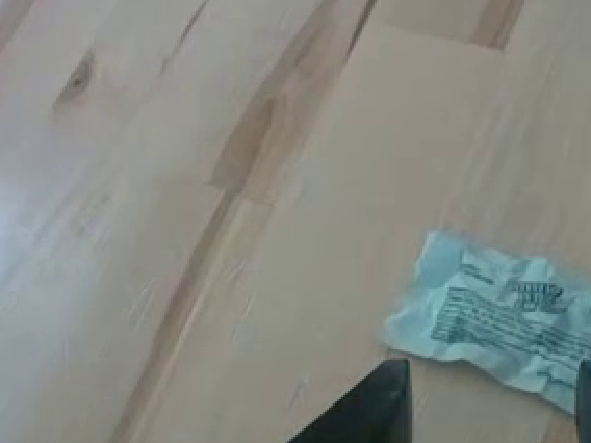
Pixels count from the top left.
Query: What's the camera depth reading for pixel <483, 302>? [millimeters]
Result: Its depth is about 155 millimetres.
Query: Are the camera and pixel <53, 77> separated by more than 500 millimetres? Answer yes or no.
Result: No.
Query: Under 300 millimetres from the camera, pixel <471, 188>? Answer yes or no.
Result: Yes.
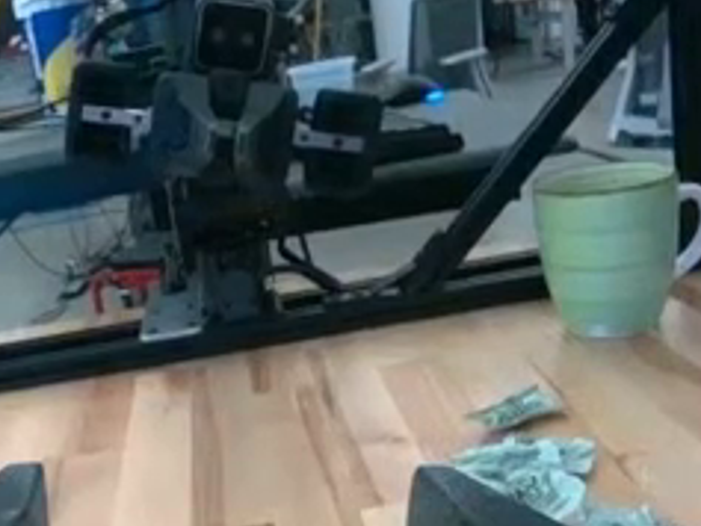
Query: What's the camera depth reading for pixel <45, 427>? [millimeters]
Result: Its depth is about 555 millimetres.
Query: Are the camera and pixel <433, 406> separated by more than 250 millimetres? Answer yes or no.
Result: Yes.
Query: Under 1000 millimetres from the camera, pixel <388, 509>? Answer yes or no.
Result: Yes.
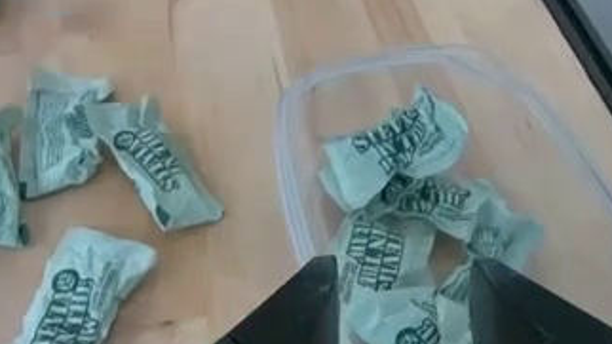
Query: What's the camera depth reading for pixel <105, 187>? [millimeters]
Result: Its depth is about 221 millimetres.
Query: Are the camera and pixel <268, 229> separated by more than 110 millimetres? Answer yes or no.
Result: Yes.
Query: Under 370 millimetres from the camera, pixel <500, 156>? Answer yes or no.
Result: Yes.
